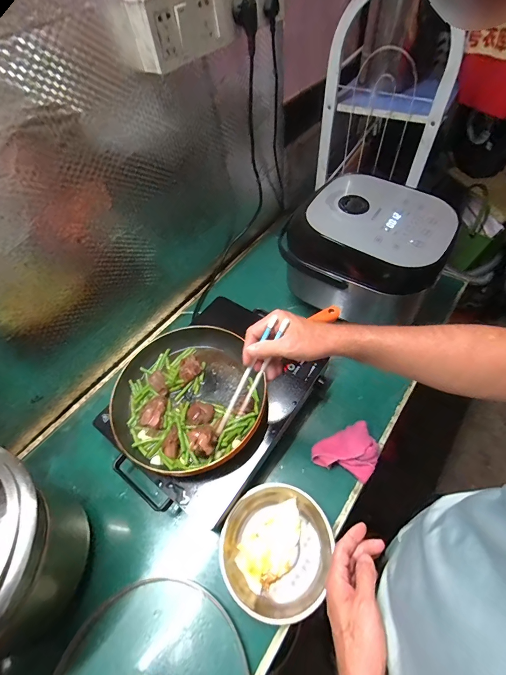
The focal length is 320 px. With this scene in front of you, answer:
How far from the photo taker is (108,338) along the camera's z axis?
735 millimetres

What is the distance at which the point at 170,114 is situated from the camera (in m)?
0.590

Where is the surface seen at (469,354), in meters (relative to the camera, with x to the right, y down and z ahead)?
(0.253, 0.020, 0.368)

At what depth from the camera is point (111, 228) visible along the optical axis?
0.611 metres

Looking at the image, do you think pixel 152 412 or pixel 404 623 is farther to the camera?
pixel 152 412

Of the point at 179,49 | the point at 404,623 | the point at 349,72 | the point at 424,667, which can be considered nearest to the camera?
the point at 424,667

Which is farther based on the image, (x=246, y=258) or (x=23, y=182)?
(x=246, y=258)

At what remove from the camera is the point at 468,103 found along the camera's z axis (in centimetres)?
96.4

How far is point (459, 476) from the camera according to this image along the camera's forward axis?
1.382 m

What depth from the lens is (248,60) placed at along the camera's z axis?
61.7cm

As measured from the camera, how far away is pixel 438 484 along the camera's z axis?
1.406 metres

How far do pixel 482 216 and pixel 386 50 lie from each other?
0.829 m

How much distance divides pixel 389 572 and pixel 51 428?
70.4 centimetres

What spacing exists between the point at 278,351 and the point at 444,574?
27.6 cm

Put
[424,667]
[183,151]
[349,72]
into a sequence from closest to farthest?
1. [424,667]
2. [183,151]
3. [349,72]

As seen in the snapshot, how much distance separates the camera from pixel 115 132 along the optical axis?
538 mm

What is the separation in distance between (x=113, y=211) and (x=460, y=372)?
0.620m

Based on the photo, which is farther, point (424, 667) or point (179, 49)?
point (179, 49)

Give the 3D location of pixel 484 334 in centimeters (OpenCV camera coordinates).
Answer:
(27.2, -0.4, 36.8)

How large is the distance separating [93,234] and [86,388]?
0.363 meters

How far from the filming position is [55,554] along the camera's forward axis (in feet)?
1.786

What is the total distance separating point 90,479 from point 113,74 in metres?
0.759

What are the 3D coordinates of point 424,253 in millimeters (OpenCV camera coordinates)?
(321, -156, 581)
